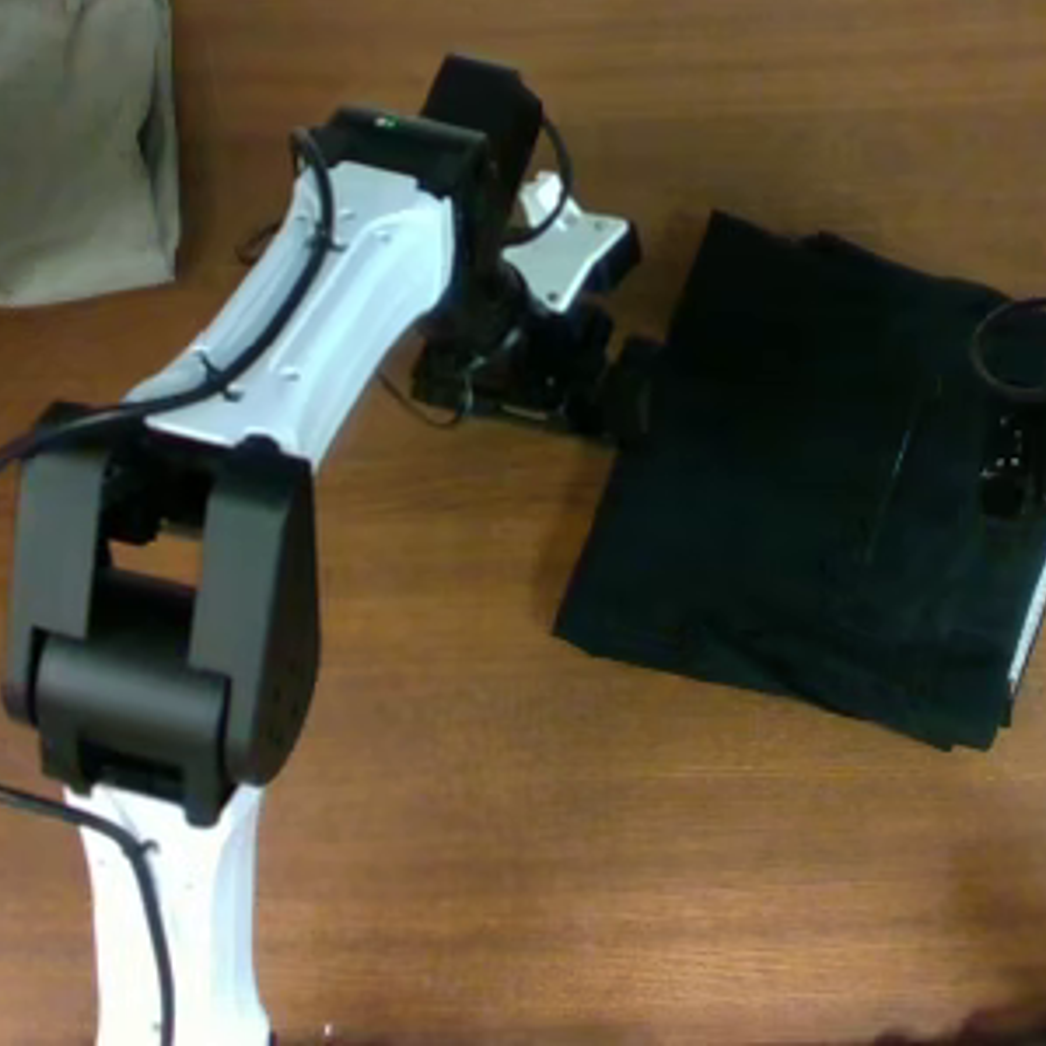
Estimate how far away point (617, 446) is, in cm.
82.0
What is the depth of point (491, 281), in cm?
77.5
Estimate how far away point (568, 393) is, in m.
0.810
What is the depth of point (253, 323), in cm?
58.0
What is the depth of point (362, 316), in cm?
60.9
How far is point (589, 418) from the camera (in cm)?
82.4
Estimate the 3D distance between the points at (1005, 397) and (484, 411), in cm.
31.8
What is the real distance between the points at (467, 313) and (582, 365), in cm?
7.4
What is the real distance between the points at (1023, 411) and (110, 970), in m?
0.450
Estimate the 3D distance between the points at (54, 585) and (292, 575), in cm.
7.9
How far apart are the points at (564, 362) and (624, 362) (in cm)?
3.6
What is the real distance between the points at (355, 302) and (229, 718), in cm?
16.3
